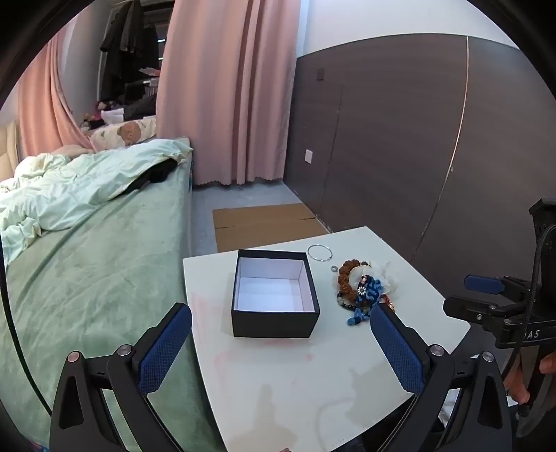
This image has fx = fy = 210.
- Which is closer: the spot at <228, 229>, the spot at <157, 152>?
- The spot at <157, 152>.
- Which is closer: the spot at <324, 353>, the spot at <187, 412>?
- The spot at <187, 412>.
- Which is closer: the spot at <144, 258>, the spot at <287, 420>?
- The spot at <287, 420>.
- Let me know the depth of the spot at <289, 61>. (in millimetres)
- 1221 mm.
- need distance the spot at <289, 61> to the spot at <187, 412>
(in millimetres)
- 1914 mm.
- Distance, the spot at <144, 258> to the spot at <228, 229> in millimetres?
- 898 mm.
